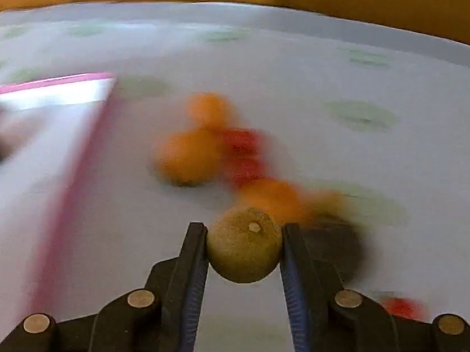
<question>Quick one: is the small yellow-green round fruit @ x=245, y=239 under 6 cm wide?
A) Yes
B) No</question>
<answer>A</answer>
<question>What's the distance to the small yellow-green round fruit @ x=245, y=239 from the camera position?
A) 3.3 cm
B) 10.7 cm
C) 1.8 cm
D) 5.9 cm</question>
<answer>B</answer>
